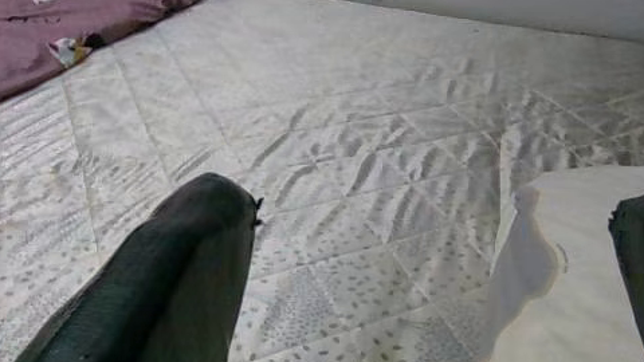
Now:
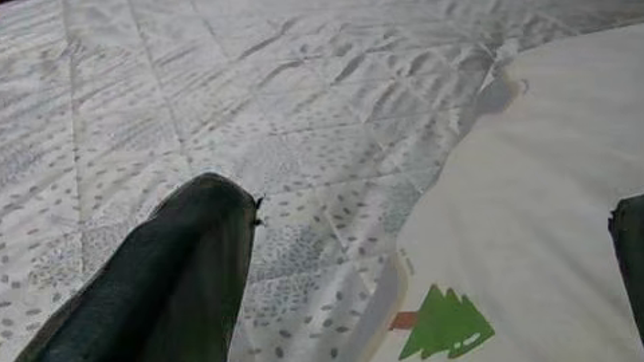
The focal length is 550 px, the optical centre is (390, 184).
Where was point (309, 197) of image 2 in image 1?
[346, 343]
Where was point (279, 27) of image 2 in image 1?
[287, 121]
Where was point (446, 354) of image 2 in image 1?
out of view
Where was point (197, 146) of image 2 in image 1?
hidden
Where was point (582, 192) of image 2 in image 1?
out of view
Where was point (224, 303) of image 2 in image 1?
on the gripper
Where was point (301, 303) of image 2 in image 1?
out of view
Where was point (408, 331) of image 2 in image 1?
out of view
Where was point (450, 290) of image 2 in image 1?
out of view
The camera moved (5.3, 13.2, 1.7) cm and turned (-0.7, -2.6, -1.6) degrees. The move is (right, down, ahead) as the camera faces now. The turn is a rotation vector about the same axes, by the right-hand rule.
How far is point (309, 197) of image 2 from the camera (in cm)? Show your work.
Match in image 1: (346, 343)
Lens distortion: small
Corrected for the turn = (346, 343) rotated by (0.7, 2.6, 1.6) degrees = (367, 334)
Parallax in y = 334 - 197 = 137 px
Pixels from centre = 334 - 184 = 150 px
Depth = (focal length × move down - pixels from centre × move ahead) / parallax = (550 × 13.2 - 150 × 1.7) / 137 = (7260 - 255) / 137 = 7005 / 137 = 51.1 cm
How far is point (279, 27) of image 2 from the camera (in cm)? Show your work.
Match in image 1: (287, 121)
Lens distortion: small
Corrected for the turn = (287, 121) rotated by (0.7, 2.6, 1.6) degrees = (314, 112)
Parallax in y = 112 - 27 = 85 px
Pixels from centre = 112 - 184 = -72 px
Depth = (focal length × move down - pixels from centre × move ahead) / parallax = (550 × 13.2 - (-72) × 1.7) / 85 = (7260 - (-122.4)) / 85 = 7382.4 / 85 = 86.9 cm
